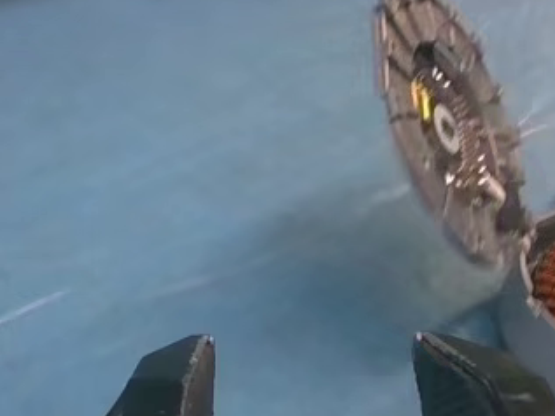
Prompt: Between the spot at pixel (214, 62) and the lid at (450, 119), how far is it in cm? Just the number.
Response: 18.2

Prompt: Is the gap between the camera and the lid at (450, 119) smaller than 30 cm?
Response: Yes.

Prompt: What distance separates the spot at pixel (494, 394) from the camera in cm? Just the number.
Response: 7.8

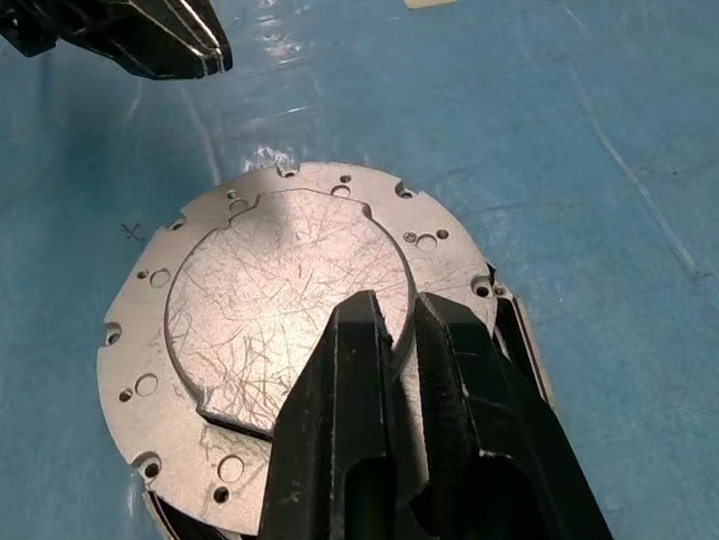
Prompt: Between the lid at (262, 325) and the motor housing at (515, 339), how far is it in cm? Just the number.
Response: 5.7

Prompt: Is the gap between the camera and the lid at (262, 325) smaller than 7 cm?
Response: No.

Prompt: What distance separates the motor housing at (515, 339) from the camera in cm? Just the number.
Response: 11.7

